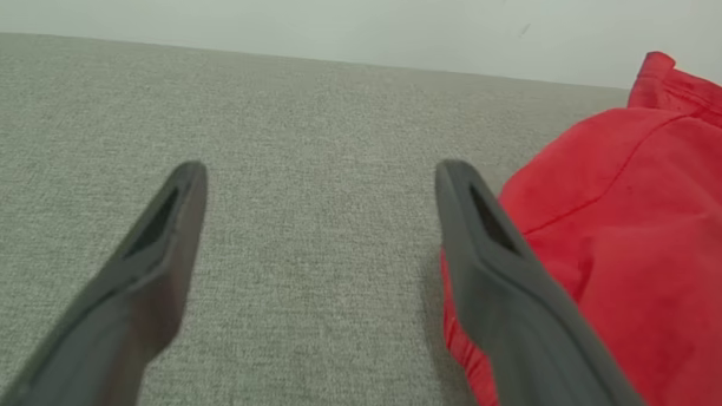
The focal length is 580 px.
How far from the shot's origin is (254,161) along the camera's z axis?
0.965ft

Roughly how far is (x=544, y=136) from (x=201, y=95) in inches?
8.56

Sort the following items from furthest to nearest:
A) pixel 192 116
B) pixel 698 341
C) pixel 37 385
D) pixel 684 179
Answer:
1. pixel 192 116
2. pixel 684 179
3. pixel 698 341
4. pixel 37 385

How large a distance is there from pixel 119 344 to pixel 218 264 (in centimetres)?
16.7

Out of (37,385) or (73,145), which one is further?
(73,145)

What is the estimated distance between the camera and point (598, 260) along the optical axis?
19.8 cm

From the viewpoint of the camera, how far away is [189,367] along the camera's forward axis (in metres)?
0.200

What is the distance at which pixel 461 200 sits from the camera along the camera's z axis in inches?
3.73

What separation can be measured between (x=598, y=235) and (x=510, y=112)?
7.82 inches

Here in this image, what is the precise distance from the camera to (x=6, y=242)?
22.6 cm

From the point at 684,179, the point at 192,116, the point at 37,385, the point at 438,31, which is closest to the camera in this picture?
the point at 37,385

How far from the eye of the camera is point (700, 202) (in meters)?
0.234

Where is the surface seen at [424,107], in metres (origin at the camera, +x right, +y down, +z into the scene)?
(0.041, -0.063, 0.383)

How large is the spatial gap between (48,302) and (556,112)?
342 millimetres

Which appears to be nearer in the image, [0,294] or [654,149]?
[0,294]

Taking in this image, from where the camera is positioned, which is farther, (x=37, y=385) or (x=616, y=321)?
(x=616, y=321)

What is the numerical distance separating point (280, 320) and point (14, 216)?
0.126 m

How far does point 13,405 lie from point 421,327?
18.1cm

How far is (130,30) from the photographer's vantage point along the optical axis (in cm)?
55.1

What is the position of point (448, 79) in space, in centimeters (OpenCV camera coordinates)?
(6.7, -9.5, 44.6)

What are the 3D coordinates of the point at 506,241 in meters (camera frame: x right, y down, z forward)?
(0.021, 0.005, 0.088)

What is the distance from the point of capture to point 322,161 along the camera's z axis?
30.4cm

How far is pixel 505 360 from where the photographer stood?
0.080 meters
